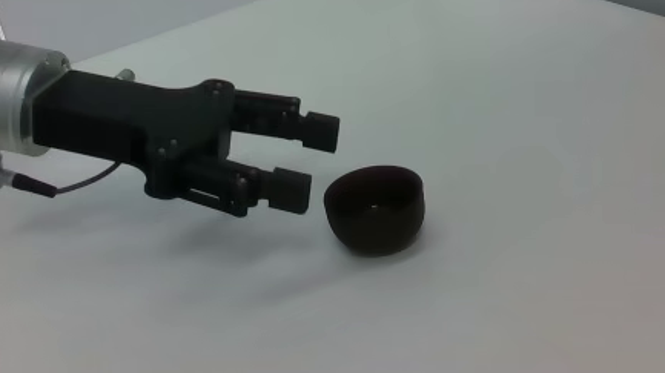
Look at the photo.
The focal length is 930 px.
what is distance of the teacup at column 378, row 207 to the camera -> That's 49.6 centimetres.
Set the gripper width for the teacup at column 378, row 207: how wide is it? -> About 5.0 centimetres across.
